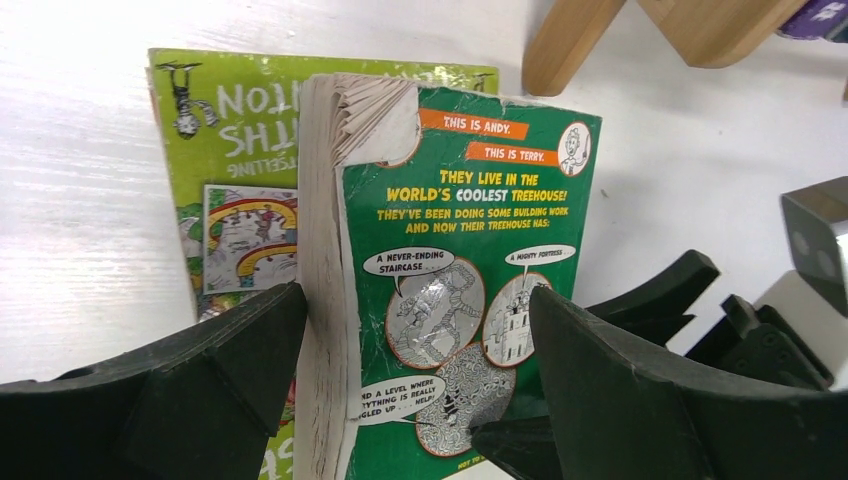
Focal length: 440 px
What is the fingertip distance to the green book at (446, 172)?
about 4.2 centimetres

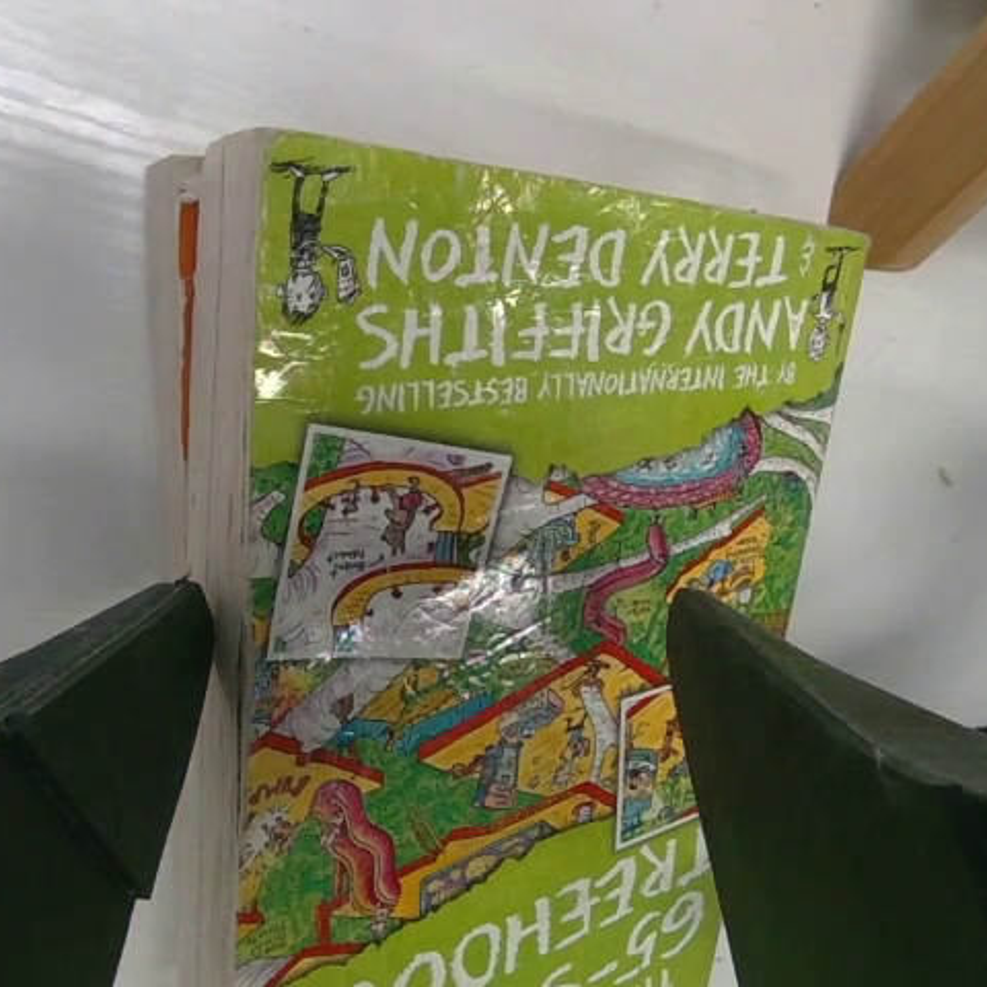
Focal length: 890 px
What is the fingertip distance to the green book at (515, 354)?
about 4.3 centimetres

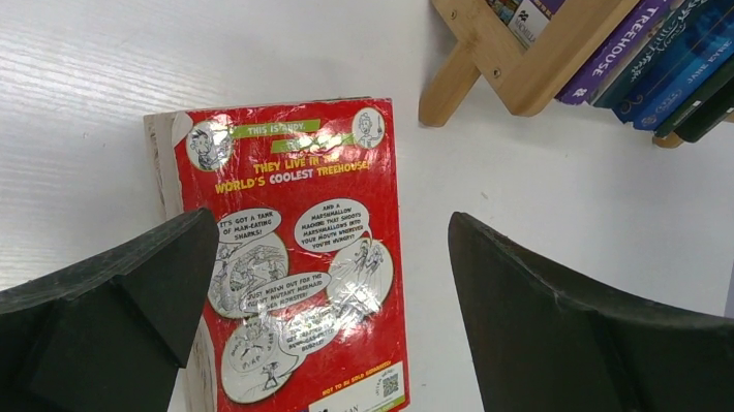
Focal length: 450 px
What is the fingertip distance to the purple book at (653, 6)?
about 21.9 centimetres

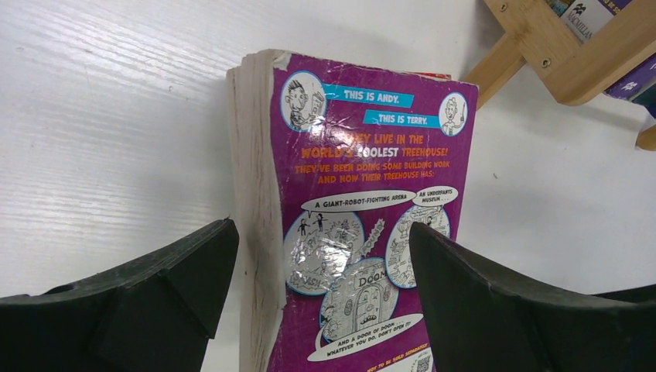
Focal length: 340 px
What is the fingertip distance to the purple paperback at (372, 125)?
about 5.1 centimetres

